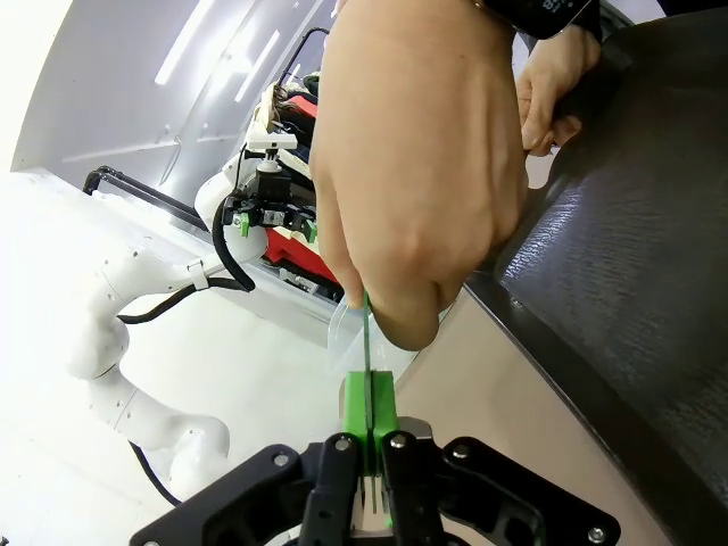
Seen from the camera, the spot at pixel [230, 112] lies at a depth of 15ft.
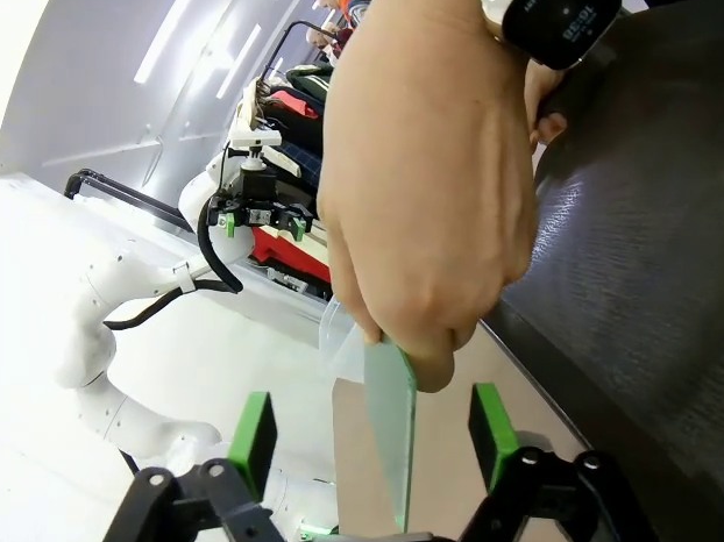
Seen from the camera, the spot at pixel [73, 239] lies at a depth of 5ft.
